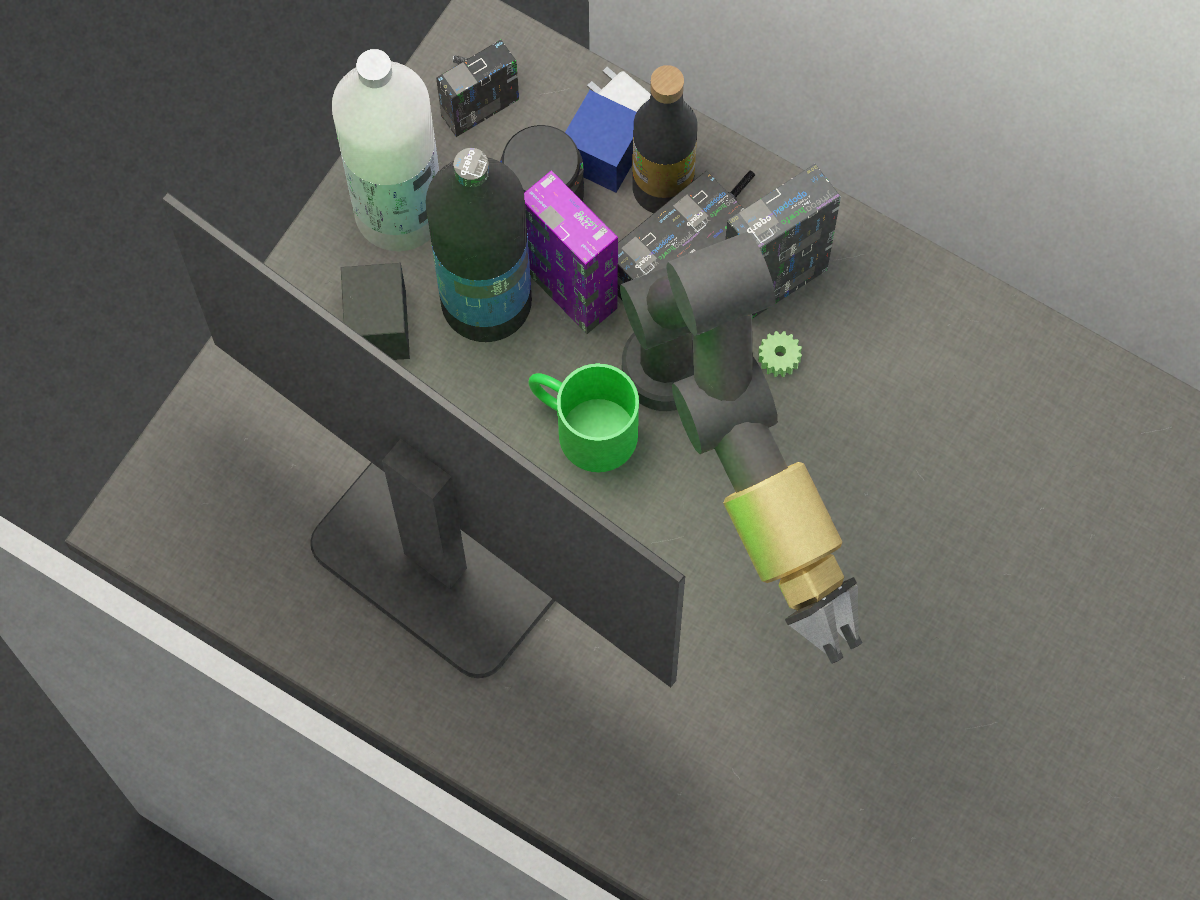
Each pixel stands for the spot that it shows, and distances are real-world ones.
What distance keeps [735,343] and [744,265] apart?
0.232 feet

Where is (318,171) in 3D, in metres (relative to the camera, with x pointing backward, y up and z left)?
(-3.707, 0.367, 0.371)

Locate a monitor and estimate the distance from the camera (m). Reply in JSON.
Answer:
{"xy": [432, 486], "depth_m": 2.358}

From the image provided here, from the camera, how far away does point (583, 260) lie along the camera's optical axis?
8.331ft

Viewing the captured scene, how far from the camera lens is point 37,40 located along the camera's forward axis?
3.772 metres

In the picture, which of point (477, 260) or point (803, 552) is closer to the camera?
point (803, 552)

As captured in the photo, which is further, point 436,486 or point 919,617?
point 919,617

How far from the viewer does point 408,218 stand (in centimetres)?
266.3

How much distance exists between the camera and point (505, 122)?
277.6cm

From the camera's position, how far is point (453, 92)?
2.692 m

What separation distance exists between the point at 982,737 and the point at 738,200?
1.894 feet

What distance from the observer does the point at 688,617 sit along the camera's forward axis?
261.1cm

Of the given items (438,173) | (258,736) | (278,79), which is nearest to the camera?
(258,736)

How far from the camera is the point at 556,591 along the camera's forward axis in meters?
2.454

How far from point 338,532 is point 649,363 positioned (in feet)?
1.084

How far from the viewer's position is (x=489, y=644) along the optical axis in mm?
2593

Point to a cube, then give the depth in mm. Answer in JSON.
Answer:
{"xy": [604, 139], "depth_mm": 2703}

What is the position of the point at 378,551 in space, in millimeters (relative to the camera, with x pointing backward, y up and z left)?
(-2622, -95, 206)

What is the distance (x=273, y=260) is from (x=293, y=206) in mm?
975
